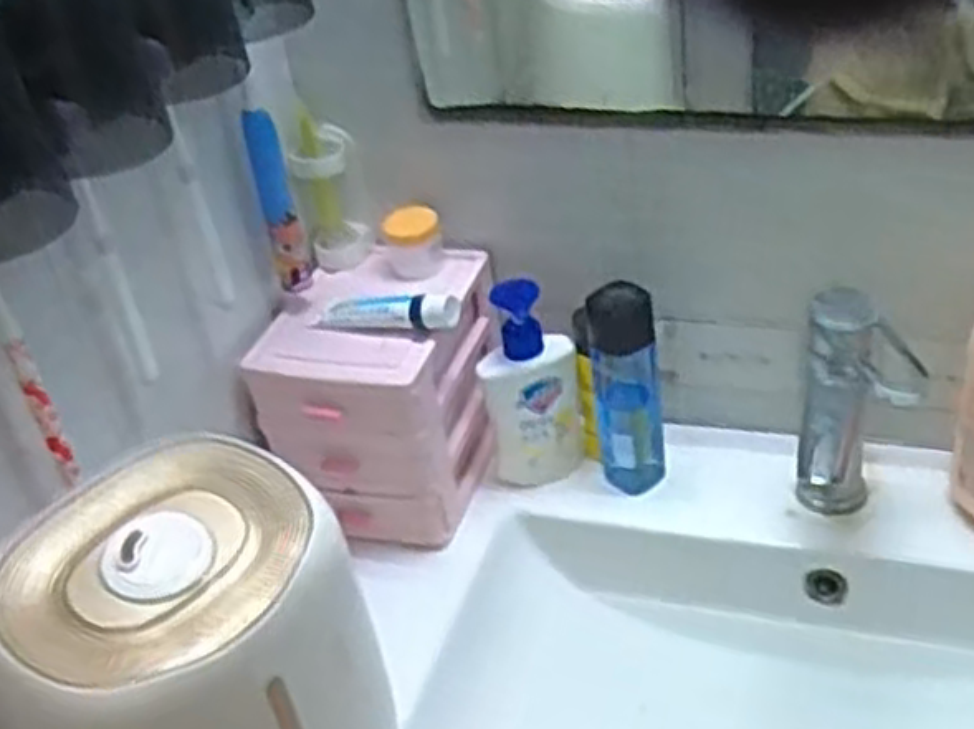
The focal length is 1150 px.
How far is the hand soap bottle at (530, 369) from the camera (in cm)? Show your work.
Opposite edges: (518, 277), (538, 486)
Actual span ≈ 15.7 cm
Apparent span = √((538 - 518)² + (486 - 277)²) = 210 px
Depth = focal length · actual span / apparent span = 1150 · 15.7 / 210 = 86.0 cm
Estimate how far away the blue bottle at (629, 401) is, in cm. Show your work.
Opposite edges: (616, 280), (636, 494)
Actual span ≈ 15.8 cm
Apparent span = √((636 - 616)² + (494 - 280)²) = 215 px
Depth = focal length · actual span / apparent span = 1150 · 15.8 / 215 = 84.5 cm
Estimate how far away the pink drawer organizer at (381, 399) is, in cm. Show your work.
Opposite edges: (378, 250), (378, 541)
Actual span ≈ 22.1 cm
Apparent span = 541 - 250 = 291 px
Depth = focal length · actual span / apparent span = 1150 · 22.1 / 291 = 87.3 cm
